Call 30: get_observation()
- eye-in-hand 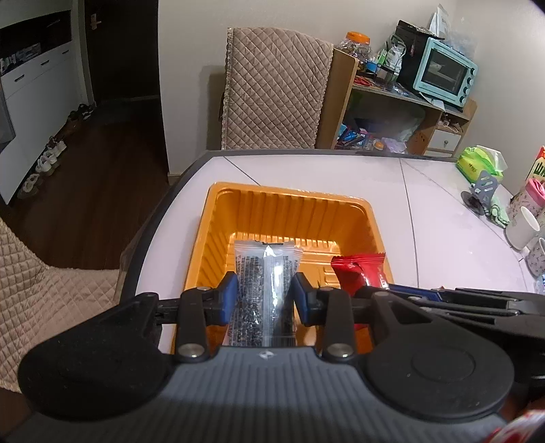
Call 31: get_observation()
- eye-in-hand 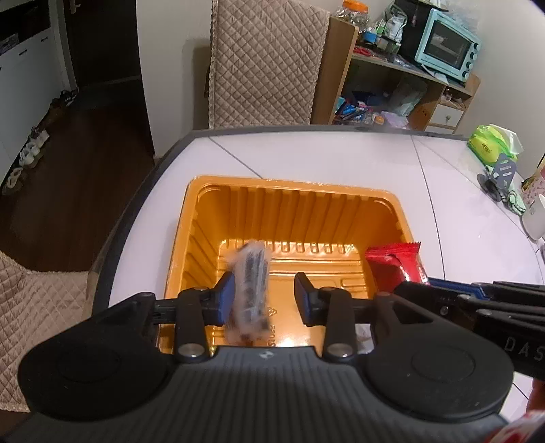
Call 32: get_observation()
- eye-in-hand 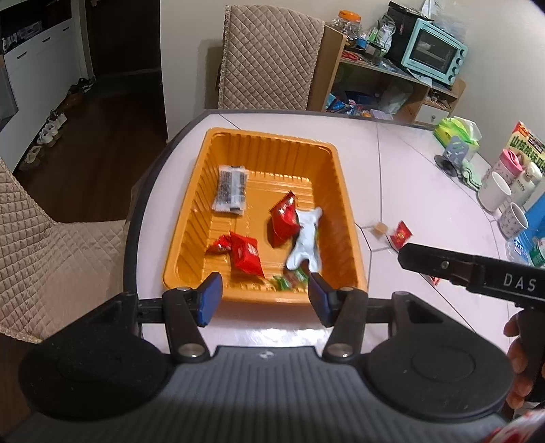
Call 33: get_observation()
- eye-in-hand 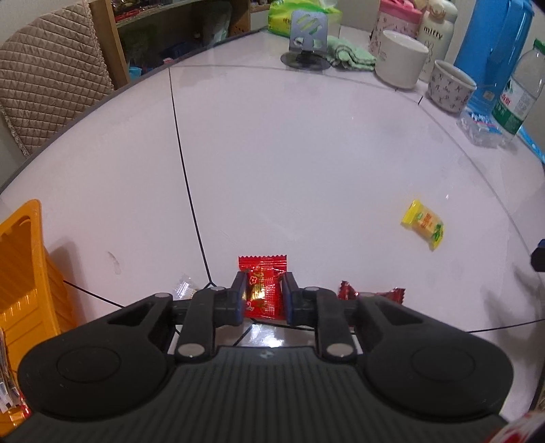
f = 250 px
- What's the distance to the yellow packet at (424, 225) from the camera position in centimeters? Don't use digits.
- twenty centimetres
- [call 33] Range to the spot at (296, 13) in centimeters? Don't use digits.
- thirty-one centimetres
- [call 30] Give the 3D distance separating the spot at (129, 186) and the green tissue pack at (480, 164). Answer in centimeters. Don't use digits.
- one hundred seventy-six centimetres
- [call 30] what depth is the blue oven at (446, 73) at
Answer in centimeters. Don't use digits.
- ninety-three centimetres
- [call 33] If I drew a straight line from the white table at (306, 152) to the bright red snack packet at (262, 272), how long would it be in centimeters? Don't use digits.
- fifteen centimetres
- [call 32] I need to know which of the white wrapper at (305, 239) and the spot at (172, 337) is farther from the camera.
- the white wrapper at (305, 239)
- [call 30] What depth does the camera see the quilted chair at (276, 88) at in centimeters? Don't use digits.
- ninety-six centimetres
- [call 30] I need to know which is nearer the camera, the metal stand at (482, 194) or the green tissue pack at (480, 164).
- the metal stand
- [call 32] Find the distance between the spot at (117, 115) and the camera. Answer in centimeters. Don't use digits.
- one hundred seventy-five centimetres
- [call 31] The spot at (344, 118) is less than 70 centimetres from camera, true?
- no
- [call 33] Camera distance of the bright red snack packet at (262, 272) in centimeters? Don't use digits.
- sixteen centimetres
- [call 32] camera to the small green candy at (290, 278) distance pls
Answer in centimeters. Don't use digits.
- thirty-one centimetres
